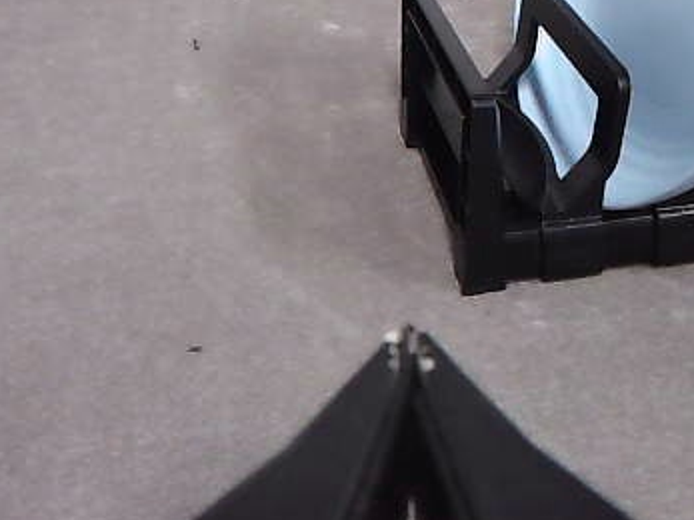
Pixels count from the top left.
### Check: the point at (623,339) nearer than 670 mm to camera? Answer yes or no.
Yes.

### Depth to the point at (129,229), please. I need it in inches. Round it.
About 14 in.

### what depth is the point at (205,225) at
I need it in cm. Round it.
About 37 cm.

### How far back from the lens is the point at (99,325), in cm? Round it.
About 32 cm.

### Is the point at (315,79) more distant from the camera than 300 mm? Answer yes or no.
Yes.

